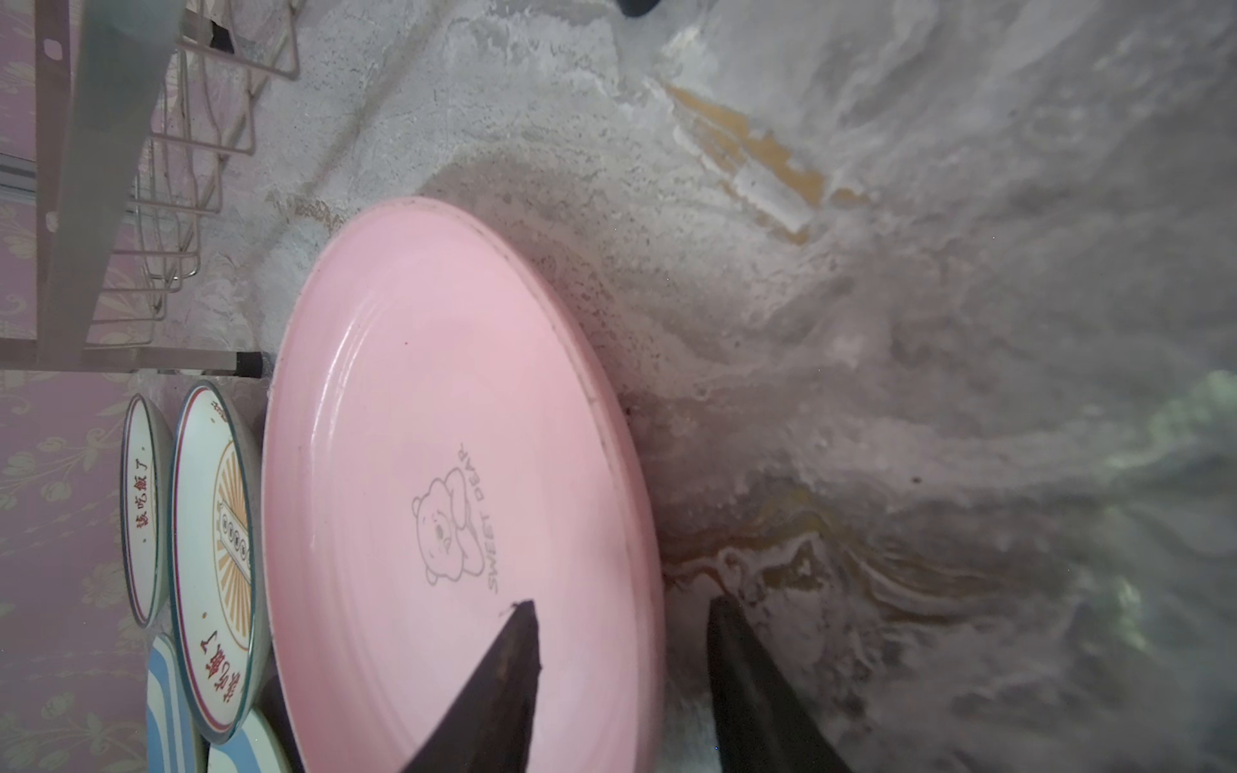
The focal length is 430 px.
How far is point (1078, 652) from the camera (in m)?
0.066
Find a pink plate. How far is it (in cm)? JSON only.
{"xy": [453, 487], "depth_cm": 15.1}
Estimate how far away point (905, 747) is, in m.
0.078
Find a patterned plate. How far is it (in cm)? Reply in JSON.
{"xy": [152, 425], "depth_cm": 37.4}
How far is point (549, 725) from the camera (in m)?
0.123
